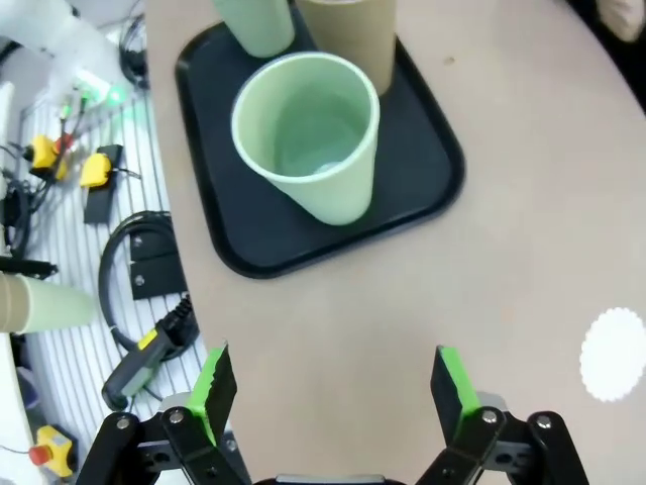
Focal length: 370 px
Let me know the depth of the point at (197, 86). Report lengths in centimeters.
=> Close to 40 cm.
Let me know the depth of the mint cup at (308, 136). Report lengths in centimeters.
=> Close to 29 cm.
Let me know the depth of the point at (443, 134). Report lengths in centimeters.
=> Close to 34 cm.
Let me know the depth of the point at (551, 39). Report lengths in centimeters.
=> Close to 34 cm.
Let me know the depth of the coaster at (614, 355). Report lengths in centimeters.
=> Close to 28 cm.
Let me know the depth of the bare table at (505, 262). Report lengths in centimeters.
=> Close to 32 cm.
